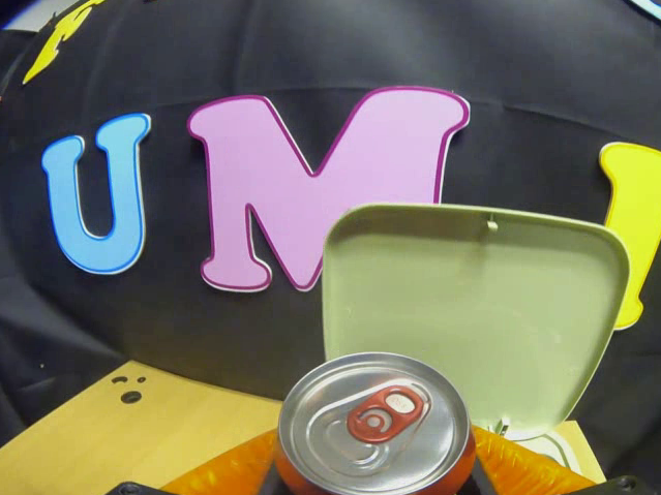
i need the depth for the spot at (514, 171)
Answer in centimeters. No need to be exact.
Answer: ~32 cm
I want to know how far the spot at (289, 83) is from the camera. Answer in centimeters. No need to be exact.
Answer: ~36 cm
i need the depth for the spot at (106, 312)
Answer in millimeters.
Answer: ~617 mm
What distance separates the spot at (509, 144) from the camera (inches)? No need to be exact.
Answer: ~12 in
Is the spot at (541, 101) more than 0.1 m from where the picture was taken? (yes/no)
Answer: yes
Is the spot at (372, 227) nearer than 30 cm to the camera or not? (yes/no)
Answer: yes
